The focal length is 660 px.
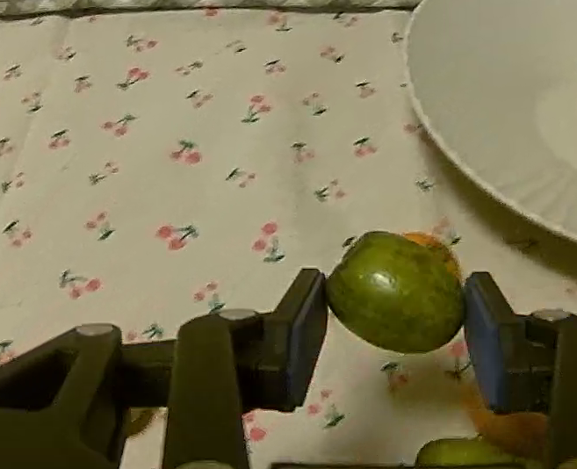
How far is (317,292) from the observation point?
14.2 cm

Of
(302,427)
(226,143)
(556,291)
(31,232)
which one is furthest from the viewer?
(226,143)

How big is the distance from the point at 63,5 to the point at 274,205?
0.19 meters

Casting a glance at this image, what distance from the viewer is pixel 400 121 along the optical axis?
0.31 m

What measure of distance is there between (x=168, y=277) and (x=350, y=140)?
0.361ft

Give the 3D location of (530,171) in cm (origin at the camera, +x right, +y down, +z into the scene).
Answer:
(10.7, -2.6, 27.6)

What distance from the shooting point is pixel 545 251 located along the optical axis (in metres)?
0.27

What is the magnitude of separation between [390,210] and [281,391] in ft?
0.60

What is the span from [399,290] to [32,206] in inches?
7.93

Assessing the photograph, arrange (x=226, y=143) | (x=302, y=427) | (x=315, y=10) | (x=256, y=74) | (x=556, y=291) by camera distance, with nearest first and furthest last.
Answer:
(x=302, y=427) → (x=556, y=291) → (x=226, y=143) → (x=256, y=74) → (x=315, y=10)

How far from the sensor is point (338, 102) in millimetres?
324

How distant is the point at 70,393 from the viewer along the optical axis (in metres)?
0.08

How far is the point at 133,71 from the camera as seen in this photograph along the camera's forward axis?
0.34m

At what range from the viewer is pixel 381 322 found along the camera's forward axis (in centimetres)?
14.6

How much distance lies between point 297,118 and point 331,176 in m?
0.04

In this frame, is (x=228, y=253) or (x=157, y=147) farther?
(x=157, y=147)

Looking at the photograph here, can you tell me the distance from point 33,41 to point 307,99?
170 mm

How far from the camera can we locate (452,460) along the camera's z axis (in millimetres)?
195

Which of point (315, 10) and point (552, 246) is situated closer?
point (552, 246)

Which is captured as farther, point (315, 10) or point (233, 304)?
point (315, 10)

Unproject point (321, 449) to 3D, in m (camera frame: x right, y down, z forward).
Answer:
(0.010, 0.075, 0.220)

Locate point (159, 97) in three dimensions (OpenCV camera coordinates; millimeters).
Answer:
(-68, -69, 329)

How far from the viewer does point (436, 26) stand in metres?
0.31
